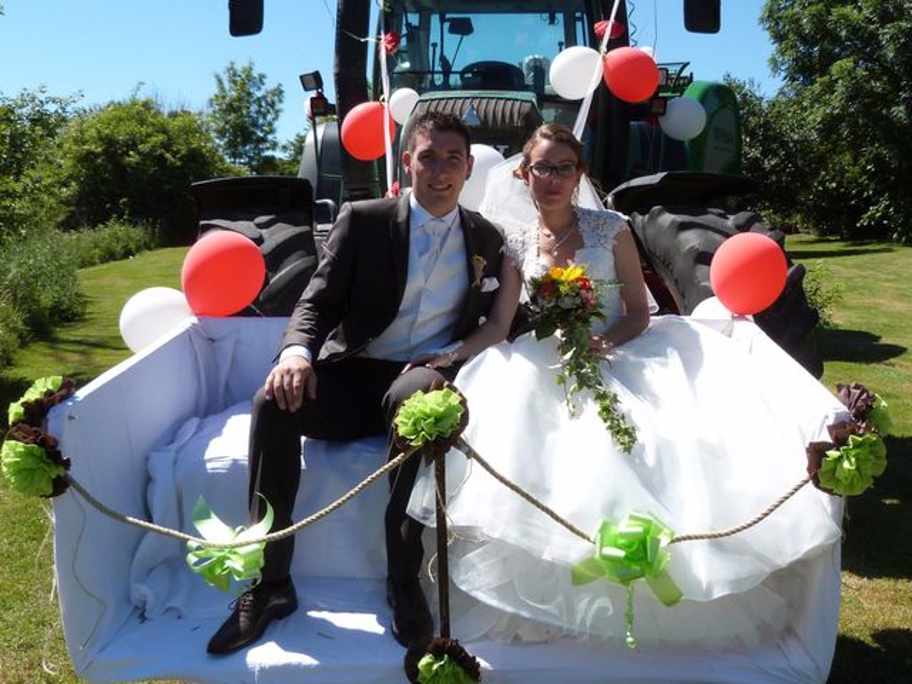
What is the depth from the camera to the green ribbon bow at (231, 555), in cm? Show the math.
Opposite edges: (199, 497), (247, 586)
Real span parallel to the image plane ≈ 26.4 cm
Span in the image = sqrt((247 - 199)^2 + (586 - 497)^2) = 101 px
Focal length ≈ 900 px
Depth = focal length * real span / span in the image = 900 * 26.4 / 101 = 235.2 cm
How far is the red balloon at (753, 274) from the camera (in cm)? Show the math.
Opposite edges: (748, 232), (748, 316)
Real span parallel to the image plane ≈ 30.7 cm
Span in the image = 316 - 232 = 84 px
Depth = focal length * real span / span in the image = 900 * 30.7 / 84 = 328.9 cm
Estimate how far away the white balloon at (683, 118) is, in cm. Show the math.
Opposite edges: (658, 118), (707, 118)
Real span parallel to the image plane ≈ 29.9 cm
Span in the image = 707 - 658 = 49 px
Depth = focal length * real span / span in the image = 900 * 29.9 / 49 = 549.2 cm
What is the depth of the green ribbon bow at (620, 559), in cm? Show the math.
Opposite edges: (571, 580), (674, 581)
Real span parallel to the image plane ≈ 24.4 cm
Span in the image = sqrt((674 - 571)^2 + (581 - 580)^2) = 103 px
Depth = focal length * real span / span in the image = 900 * 24.4 / 103 = 213.2 cm
